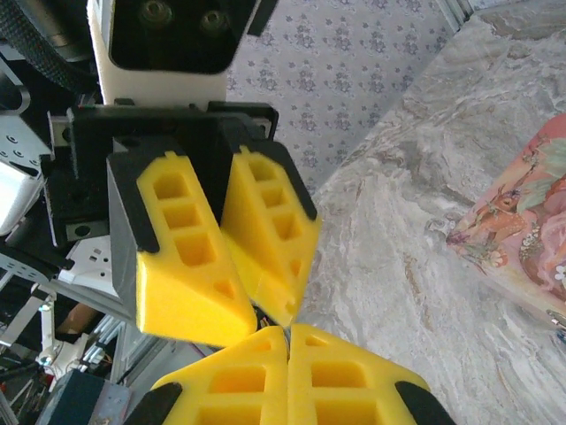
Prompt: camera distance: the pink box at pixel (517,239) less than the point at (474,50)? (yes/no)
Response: Yes.

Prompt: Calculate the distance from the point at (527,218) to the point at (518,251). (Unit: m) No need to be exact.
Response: Roughly 0.03 meters.

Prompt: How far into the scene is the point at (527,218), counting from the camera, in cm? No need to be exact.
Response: Roughly 31 centimeters.

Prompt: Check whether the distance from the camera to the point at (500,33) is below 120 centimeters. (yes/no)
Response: Yes.

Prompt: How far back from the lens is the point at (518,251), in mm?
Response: Roughly 298 millimeters.

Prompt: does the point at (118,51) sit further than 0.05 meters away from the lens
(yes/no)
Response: Yes.

